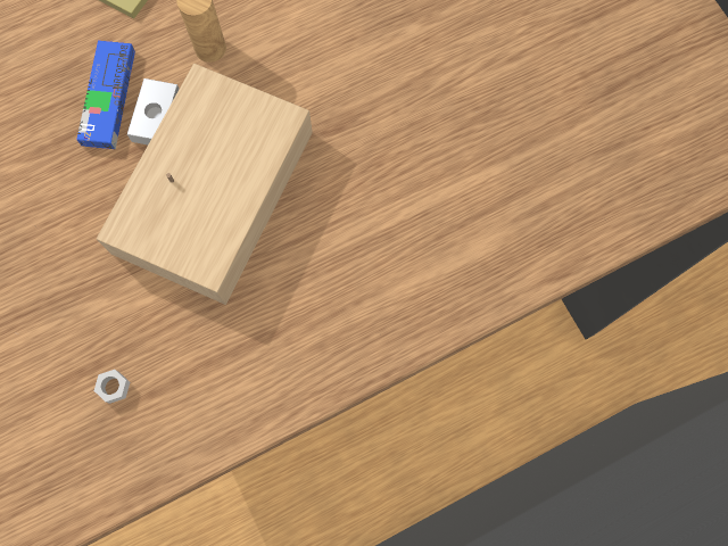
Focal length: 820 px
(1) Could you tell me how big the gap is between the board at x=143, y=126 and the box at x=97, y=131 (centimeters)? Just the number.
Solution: 1.4
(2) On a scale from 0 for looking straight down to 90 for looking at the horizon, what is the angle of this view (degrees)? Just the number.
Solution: 15
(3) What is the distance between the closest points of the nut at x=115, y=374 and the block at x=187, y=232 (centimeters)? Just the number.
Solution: 9.6
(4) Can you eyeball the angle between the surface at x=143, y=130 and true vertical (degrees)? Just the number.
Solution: 89
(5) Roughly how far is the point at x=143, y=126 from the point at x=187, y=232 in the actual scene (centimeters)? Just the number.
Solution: 13.4
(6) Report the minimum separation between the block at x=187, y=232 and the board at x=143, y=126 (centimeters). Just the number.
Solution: 0.4
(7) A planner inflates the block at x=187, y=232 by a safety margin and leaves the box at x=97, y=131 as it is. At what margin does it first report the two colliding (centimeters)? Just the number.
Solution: 4.8
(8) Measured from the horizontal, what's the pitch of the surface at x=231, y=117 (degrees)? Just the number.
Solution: 0
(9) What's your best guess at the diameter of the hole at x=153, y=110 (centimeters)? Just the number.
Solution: 1.7
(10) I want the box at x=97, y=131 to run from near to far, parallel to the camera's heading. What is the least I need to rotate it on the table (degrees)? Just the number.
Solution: 5
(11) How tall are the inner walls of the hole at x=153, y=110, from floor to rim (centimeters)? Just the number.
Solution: 0.9
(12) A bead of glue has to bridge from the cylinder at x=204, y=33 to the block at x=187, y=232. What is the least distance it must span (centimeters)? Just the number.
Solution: 2.9
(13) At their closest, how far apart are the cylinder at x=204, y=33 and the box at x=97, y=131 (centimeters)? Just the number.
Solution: 6.0
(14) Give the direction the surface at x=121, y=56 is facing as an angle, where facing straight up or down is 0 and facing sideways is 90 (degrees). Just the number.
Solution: 1
